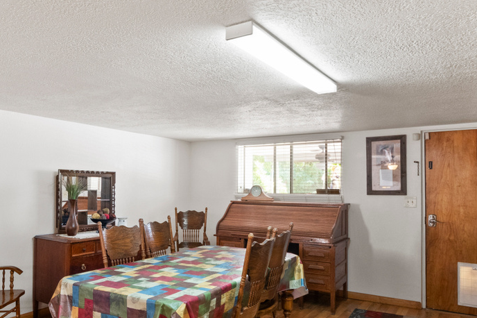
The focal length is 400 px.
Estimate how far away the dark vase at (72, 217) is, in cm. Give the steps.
Opposite edges: (71, 199), (72, 236)
Real span: about 37.3 cm
Apparent span = sqrt((72 - 71)^2 + (236 - 199)^2) = 37 px
Depth = focal length * real span / apparent span = 400 * 37.3 / 37 = 403.2 cm
